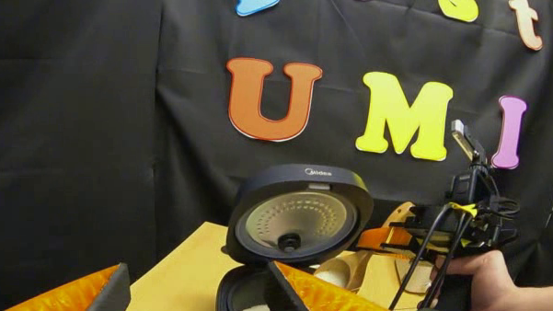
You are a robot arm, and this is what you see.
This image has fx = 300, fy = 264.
Less than 120 cm from the camera: is that where the point at (311, 51) is?
A. No
B. Yes

B. Yes

Is the point at (314, 143) less than 200 cm away from where the picture was taken?
A. Yes
B. No

A. Yes

Quick one: the point at (201, 211) nearer the lens than the point at (391, 55)?
A. No
B. Yes

A. No

Depth to the point at (436, 130), please.
A. 48.3 cm
B. 174.2 cm
C. 91.8 cm

C. 91.8 cm

how far away is the point at (264, 155) from the camera in this shot
A. 155.5 cm
B. 364.7 cm
C. 238.1 cm
D. 101.5 cm

D. 101.5 cm

